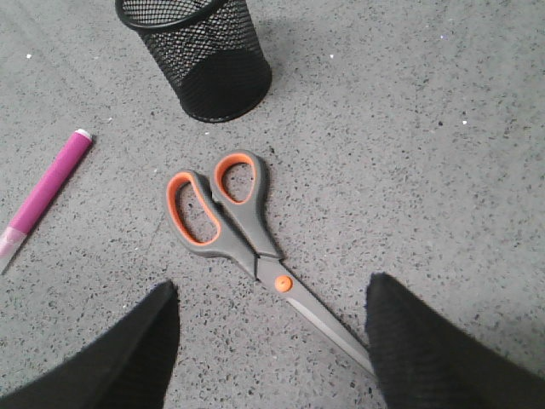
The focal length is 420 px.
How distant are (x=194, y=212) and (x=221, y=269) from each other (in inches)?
2.06

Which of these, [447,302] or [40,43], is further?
[40,43]

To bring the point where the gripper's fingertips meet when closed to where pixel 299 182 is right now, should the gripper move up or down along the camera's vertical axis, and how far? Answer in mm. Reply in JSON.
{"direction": "up", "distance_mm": 41}

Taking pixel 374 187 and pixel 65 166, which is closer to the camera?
pixel 374 187

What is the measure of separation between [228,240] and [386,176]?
0.368 ft

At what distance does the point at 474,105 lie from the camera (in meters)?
0.289

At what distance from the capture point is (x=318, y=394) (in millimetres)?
222

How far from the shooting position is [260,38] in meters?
0.386

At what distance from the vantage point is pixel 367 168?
0.933ft

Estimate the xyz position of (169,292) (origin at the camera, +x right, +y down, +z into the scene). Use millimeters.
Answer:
(-26, 24, 104)

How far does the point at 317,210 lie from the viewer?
27.8 centimetres

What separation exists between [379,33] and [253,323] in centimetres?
25.4

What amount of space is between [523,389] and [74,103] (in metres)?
0.430

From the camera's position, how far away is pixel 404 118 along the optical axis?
297mm

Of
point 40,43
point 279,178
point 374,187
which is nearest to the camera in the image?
point 374,187

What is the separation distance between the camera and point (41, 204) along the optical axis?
336 mm

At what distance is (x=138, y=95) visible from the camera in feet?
1.272

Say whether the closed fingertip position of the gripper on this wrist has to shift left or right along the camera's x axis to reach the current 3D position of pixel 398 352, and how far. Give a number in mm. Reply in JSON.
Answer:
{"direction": "right", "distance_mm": 26}

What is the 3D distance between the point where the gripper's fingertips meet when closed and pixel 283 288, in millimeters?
133

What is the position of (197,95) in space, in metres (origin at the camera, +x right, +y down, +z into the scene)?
(-0.060, -0.078, 0.324)

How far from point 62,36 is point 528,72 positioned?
465 millimetres

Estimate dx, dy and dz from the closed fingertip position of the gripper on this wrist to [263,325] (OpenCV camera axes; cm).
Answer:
(-0.8, 4.5, 13.0)

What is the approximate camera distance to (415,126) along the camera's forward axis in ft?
0.957

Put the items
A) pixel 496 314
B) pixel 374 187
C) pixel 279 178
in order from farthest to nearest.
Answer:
pixel 279 178 → pixel 374 187 → pixel 496 314

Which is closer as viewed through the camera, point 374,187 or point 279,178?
point 374,187

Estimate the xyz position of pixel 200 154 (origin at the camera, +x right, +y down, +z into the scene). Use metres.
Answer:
(-0.060, -0.033, 0.331)

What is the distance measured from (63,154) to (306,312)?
24.6 centimetres
